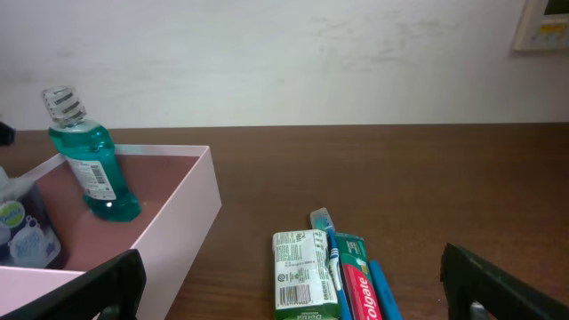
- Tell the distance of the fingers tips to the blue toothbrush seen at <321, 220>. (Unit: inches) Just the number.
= 10.1
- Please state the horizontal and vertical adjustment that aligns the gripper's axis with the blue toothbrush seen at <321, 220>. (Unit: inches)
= 1.8 right, 5.5 down
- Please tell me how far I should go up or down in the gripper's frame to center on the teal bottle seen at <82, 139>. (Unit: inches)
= 1.5 down
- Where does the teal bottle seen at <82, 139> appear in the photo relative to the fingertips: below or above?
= above
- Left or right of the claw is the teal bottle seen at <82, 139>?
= left
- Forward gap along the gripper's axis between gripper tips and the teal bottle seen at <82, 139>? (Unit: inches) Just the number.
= 8.7
